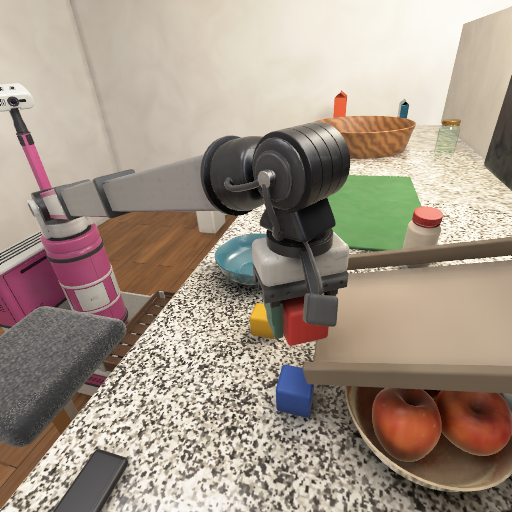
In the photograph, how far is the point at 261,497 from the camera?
35.9cm

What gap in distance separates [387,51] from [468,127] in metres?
1.119

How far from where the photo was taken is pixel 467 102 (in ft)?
5.457

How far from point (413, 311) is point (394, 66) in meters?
2.588

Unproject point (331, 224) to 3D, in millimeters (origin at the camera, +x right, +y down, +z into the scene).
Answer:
(76, -32, 316)

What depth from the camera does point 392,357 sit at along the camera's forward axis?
0.361 m

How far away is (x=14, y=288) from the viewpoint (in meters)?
1.337

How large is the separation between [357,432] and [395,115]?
2.686 m

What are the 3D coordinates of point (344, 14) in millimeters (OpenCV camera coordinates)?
(643, -1754, 2286)

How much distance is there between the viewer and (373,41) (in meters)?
2.318

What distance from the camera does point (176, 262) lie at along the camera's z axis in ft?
8.558

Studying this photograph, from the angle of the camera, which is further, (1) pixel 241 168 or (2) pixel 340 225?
(2) pixel 340 225

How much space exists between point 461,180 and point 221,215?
2196mm

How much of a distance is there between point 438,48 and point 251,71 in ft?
4.587

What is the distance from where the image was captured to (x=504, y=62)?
1273 millimetres

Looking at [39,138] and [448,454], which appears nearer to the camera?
[448,454]

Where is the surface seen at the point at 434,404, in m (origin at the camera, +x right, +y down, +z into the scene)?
(0.204, 0.170, 0.360)

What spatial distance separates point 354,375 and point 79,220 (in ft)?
4.327

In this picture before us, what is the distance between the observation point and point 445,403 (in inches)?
14.12

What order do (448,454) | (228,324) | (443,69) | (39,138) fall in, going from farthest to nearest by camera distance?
(39,138) → (443,69) → (228,324) → (448,454)

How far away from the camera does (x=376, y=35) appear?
229.6 centimetres

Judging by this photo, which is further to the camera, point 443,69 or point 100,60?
point 100,60

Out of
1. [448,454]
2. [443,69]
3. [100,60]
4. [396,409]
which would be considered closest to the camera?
[396,409]
